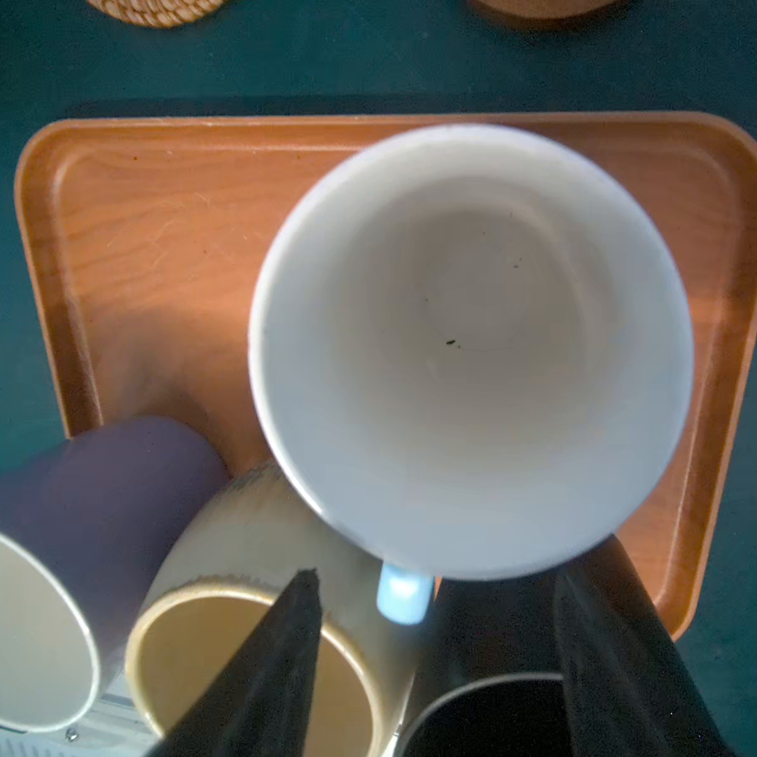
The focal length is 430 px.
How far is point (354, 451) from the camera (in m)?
0.098
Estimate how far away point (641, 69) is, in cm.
15.3
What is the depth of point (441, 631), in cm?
12.4
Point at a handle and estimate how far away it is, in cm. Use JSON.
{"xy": [401, 600], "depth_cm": 11.2}
